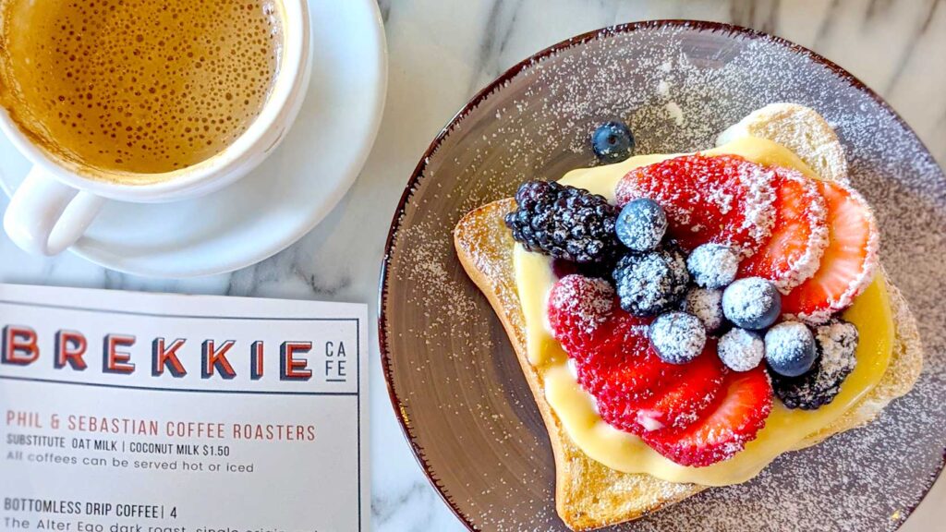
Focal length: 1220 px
Query: For a 30 millimetres opening, is the blueberry @ 751,303 narrow enough?
Result: Yes
Query: How about the blackberry @ 563,223, does it exceed 9 millimetres across?
Result: Yes
Query: For a 53 millimetres opening, is the sliced strawberry @ 707,199 narrow enough?
Result: Yes
Query: Grasp planning: width of the slice of toast @ 575,467? No need to be exact. Write numbers in words.
Result: One hundred fourteen millimetres
